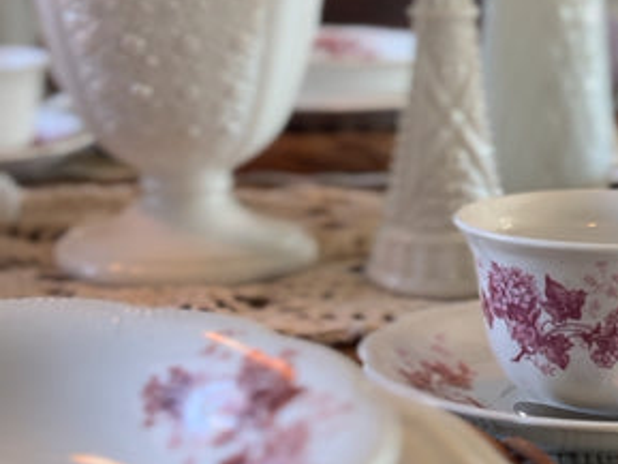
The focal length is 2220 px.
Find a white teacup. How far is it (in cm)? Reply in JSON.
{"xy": [612, 289], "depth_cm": 73.6}
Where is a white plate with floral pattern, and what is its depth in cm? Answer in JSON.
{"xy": [488, 398], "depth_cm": 77.5}
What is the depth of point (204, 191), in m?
1.006
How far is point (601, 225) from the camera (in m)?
0.806
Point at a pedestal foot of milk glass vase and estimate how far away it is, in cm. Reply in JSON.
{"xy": [184, 240], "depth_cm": 98.2}
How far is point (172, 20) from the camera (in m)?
0.942
